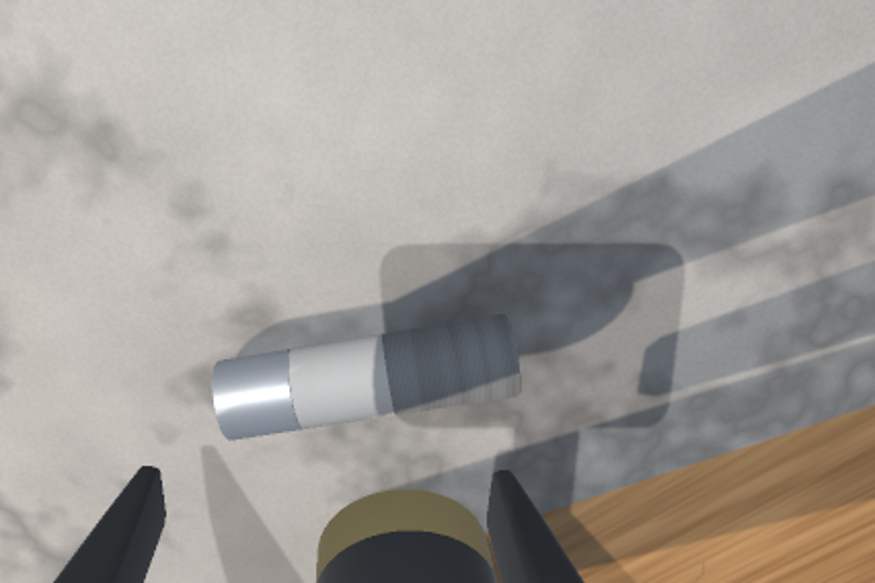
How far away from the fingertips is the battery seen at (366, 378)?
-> 27 mm
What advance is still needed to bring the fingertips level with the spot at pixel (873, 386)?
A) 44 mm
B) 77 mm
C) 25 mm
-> C
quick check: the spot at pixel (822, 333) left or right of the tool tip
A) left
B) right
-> B
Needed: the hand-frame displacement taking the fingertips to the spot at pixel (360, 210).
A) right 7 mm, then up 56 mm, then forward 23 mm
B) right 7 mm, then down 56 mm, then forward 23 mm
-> A
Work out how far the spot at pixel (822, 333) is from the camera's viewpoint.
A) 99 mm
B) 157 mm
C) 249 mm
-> B
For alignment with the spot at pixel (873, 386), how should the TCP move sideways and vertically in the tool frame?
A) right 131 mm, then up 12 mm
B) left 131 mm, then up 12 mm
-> A
